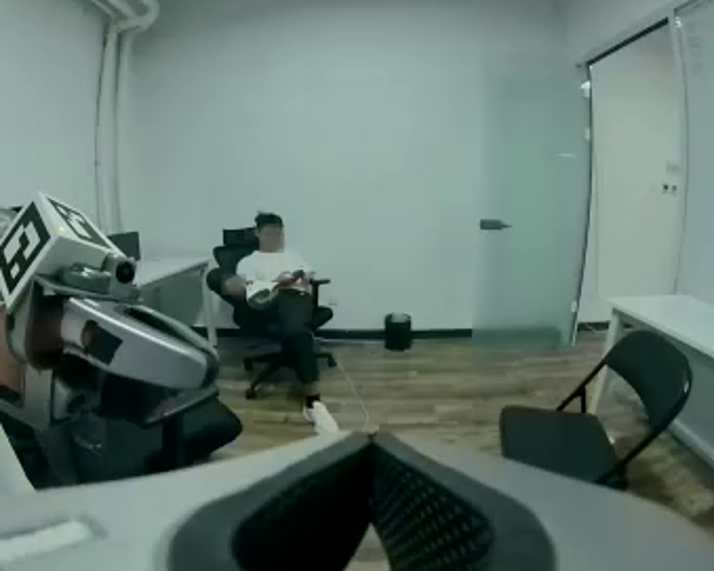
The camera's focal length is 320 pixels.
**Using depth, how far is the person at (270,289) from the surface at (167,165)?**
about 5.6 feet

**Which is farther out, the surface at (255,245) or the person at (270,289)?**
the surface at (255,245)

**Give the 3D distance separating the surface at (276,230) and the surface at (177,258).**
about 3.2 feet

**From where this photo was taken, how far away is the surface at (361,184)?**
about 7.7 feet

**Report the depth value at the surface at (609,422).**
about 4.7 feet

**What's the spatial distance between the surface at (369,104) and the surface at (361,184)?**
about 2.0 feet

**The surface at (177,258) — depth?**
about 8.2 feet

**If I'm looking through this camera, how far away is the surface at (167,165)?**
about 7.8 feet

